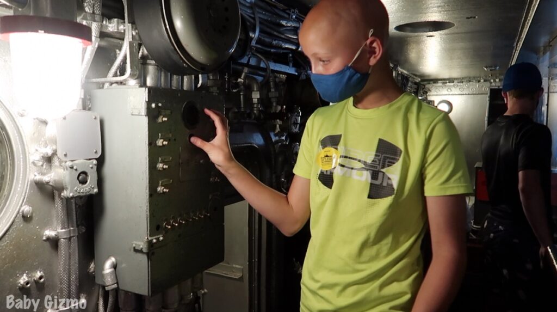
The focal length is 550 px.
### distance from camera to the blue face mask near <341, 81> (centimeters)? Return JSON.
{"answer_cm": 116.9}

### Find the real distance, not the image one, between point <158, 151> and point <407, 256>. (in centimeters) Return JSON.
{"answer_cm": 67.0}

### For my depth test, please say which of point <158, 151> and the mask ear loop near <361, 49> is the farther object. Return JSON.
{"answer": "point <158, 151>"}

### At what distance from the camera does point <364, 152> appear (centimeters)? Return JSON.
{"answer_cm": 117.1}

